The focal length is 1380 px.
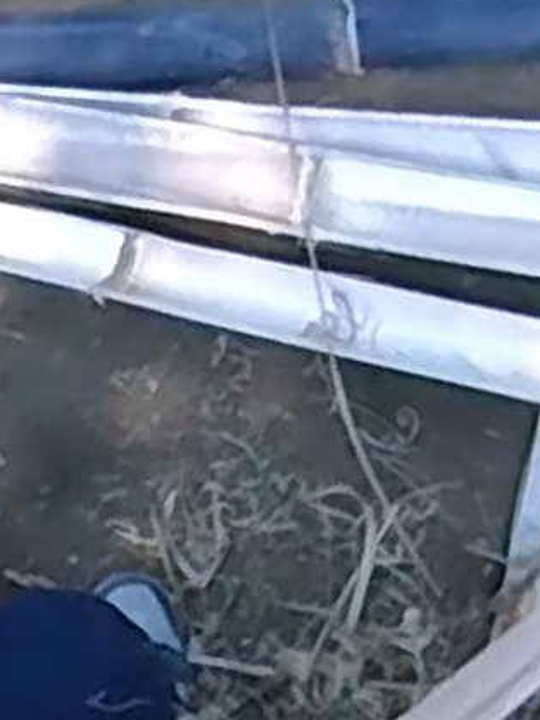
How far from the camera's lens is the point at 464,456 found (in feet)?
3.917

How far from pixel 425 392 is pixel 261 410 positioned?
5.75 inches

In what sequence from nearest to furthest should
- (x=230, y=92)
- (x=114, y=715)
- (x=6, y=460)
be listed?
(x=114, y=715) < (x=6, y=460) < (x=230, y=92)

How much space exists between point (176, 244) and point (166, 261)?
0.066ft

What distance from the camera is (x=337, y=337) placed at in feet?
4.024

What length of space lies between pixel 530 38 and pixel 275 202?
36.0cm

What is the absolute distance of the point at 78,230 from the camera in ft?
4.189

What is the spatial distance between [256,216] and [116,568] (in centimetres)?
34.7

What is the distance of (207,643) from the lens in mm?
1106

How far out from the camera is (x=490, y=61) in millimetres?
1430

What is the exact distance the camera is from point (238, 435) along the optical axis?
1.218m

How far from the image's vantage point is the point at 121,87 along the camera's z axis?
4.549 feet

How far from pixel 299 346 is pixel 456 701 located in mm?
864

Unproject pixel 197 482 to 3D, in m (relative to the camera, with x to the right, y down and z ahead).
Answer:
(-0.063, 0.105, 1.194)

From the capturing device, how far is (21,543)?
3.822 feet

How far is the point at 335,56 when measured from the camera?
141.0 centimetres

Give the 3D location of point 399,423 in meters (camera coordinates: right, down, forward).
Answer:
(0.113, 0.055, 1.212)

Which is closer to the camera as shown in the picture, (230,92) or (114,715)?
(114,715)

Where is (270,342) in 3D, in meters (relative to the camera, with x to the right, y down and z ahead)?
(0.000, -0.016, 1.238)

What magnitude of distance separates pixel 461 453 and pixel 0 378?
41.8cm

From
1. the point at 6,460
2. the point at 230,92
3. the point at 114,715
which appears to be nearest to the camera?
the point at 114,715

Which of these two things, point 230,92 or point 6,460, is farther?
point 230,92
